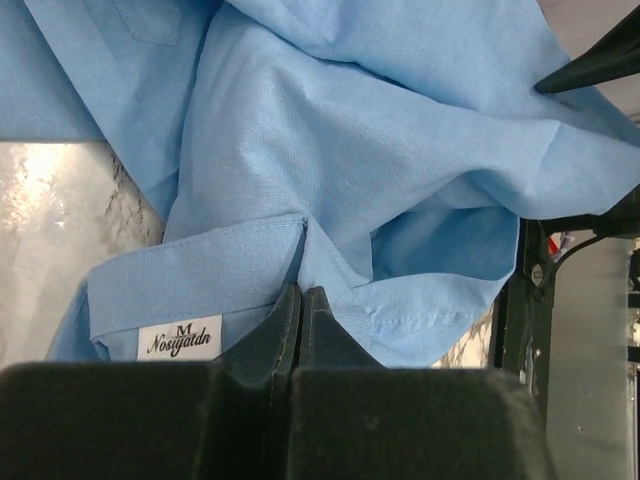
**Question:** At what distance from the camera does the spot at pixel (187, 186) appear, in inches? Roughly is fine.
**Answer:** about 7in

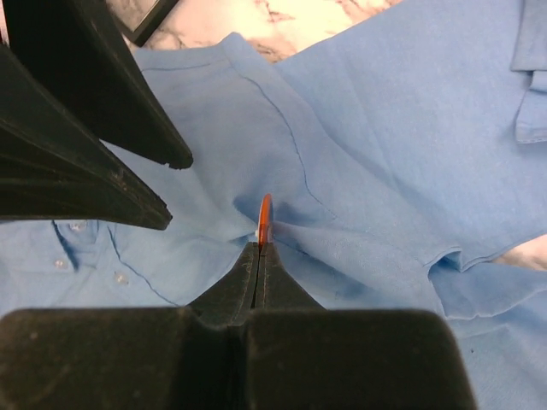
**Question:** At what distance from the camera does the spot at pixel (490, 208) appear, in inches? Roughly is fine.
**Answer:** about 8in

